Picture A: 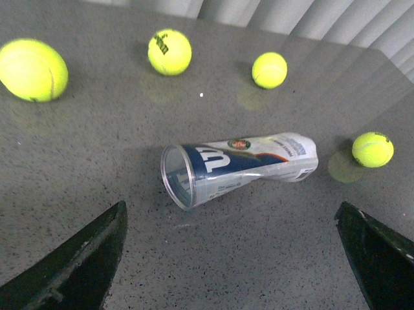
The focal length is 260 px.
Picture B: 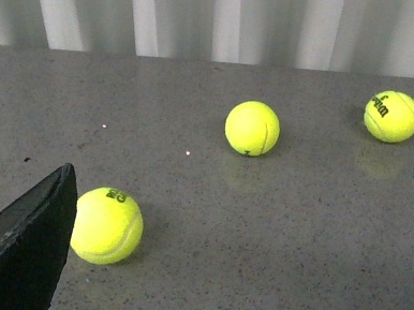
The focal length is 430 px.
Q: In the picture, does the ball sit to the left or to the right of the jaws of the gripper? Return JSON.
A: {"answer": "left"}
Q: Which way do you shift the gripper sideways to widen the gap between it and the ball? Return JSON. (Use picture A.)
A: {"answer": "right"}
